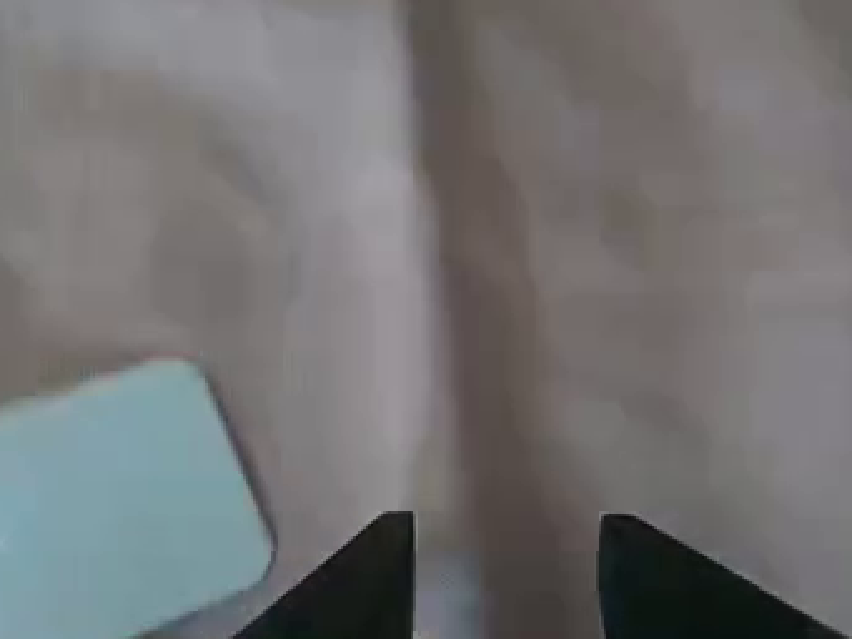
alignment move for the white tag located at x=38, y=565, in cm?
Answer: 6.5 cm to the left, then 0.2 cm down
